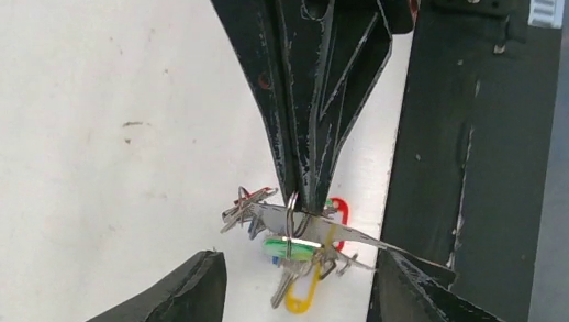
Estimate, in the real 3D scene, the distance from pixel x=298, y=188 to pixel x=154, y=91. My estimate is 29.6 centimeters.
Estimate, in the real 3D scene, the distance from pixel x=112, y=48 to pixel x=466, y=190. My estimate is 34.6 centimeters.
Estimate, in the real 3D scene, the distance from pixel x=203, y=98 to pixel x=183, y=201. My estimate is 9.5 centimeters.
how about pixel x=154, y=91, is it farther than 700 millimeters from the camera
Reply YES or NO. NO
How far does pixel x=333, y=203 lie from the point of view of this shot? The depth is 40.9 centimeters.
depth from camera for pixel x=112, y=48 Roughly 46.2 centimeters.
